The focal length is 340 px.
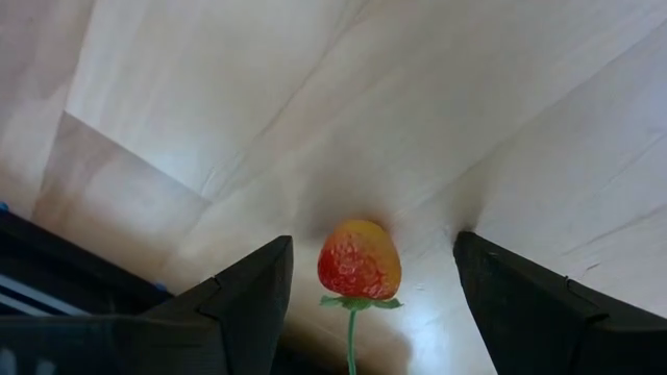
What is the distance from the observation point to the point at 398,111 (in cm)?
8.2

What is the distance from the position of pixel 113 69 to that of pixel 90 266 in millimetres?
81

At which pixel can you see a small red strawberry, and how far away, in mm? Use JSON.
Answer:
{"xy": [357, 261], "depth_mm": 94}

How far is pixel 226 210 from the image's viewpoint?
108 millimetres

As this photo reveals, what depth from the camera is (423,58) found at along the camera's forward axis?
0.07 metres

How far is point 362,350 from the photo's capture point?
0.15 metres

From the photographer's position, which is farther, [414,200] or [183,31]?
[414,200]

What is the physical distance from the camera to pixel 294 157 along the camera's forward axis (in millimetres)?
93

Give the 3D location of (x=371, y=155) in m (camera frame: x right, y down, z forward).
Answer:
(0.009, -0.009, 0.090)

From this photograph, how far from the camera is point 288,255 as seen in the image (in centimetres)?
9.5

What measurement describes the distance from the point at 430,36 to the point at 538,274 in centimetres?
5.6

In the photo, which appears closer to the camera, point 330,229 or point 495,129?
point 495,129

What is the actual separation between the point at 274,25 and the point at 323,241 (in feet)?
0.22

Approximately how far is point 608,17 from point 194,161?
103 mm

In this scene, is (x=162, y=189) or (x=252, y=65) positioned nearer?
(x=252, y=65)

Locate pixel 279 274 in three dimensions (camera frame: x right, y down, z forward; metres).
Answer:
(-0.015, 0.022, 0.088)

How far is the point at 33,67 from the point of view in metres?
0.08

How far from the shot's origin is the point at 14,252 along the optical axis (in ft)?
0.38
